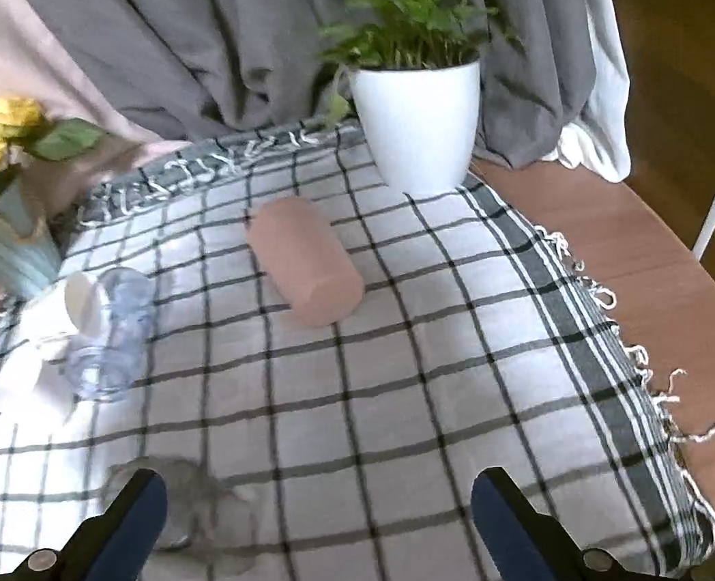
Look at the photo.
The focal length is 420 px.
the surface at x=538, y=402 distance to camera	278 millimetres
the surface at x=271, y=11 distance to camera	404 millimetres
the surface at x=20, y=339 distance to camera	413 millimetres
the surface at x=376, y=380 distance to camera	310 millimetres
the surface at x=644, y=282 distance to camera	349 millimetres
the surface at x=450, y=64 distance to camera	387 millimetres
